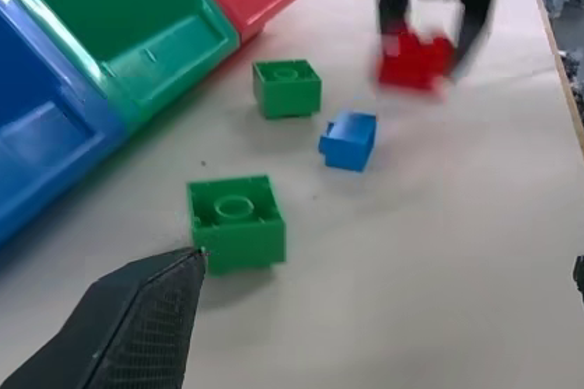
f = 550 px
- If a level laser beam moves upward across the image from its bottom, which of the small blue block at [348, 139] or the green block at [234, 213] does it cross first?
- the green block
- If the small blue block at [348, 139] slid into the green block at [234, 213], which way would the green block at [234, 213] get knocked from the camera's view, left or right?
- left
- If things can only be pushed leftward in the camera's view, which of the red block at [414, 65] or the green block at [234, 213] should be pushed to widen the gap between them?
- the green block
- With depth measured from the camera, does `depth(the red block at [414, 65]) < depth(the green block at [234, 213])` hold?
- no
